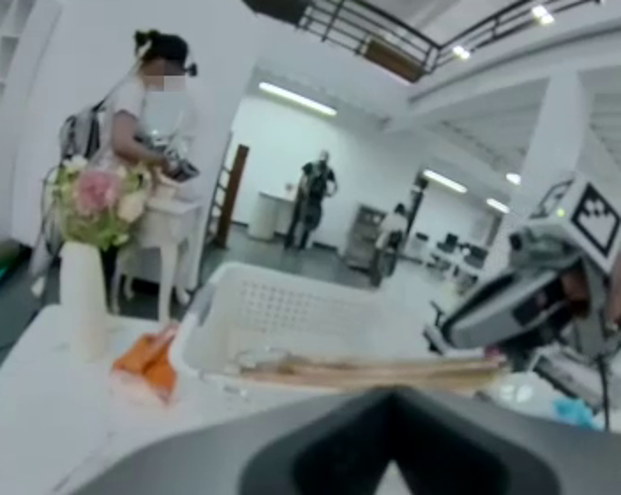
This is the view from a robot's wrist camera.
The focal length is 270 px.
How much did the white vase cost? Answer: Can't tell from the photo.
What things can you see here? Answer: There is a white basket, a vase of flowers, a crumpled orange item, a small white table, several people, and a device with a black-and-white marker on it.
With the white perforated basket at (290, 305) as zero, what's the depth of point (168, 296)? Answer: 3.7 ft
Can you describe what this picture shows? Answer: It shows a white tabletop with a basket and a vase of flowers in a bright, spacious indoor room, with people standing further back and gripper parts at the edge of the view.
Say the depth of point (302, 66). Answer: 9.4 ft
camera to point (487, 224) longer than camera to point (166, 411)? True or false? Answer: True
Depth of point (276, 265) from the viewer? Answer: 11.0 ft
